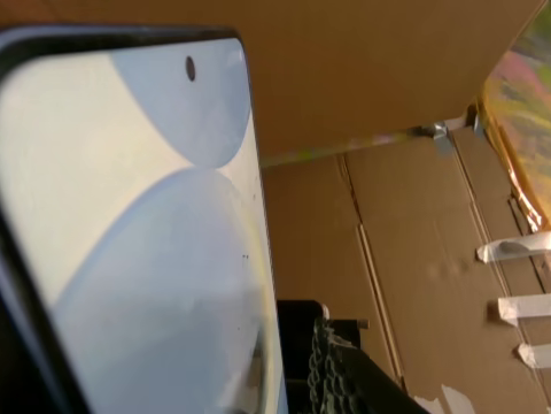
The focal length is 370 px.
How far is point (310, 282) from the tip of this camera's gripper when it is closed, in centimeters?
90.5

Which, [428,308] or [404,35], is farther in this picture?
[428,308]

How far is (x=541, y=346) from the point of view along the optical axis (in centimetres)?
92.4

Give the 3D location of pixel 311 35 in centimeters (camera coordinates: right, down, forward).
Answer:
(5.9, -28.4, 61.8)

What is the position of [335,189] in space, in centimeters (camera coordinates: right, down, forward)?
(16.6, -5.0, 104.6)

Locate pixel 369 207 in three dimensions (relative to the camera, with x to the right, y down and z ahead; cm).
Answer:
(25.4, 0.1, 102.9)

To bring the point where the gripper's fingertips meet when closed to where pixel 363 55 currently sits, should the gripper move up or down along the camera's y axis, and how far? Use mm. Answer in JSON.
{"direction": "up", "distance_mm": 314}

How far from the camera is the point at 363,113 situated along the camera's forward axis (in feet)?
2.975

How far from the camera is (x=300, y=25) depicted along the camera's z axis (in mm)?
597

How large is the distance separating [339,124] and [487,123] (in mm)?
463

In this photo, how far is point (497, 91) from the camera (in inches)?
43.61

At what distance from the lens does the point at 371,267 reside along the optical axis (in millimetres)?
986

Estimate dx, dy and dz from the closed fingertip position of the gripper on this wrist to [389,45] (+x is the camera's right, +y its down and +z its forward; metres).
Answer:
(0.212, -0.327, 0.589)

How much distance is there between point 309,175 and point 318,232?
6.55 inches

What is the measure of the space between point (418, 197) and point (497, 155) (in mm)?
256

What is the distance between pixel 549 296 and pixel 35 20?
1.183 metres

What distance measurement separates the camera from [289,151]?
1031 mm

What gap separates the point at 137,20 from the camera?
0.509 metres

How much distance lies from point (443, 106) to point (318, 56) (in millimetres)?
435

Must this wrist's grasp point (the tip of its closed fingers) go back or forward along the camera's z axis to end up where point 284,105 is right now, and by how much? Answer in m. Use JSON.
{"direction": "forward", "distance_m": 0.712}

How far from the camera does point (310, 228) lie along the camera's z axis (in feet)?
3.344

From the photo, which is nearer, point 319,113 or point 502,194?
point 319,113

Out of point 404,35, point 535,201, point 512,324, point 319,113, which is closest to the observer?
point 404,35

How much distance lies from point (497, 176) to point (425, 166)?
0.194 m

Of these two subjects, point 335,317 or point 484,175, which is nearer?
point 335,317

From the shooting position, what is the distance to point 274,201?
1.044 m

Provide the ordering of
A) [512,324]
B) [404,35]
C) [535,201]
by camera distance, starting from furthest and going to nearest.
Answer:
[535,201] > [512,324] > [404,35]
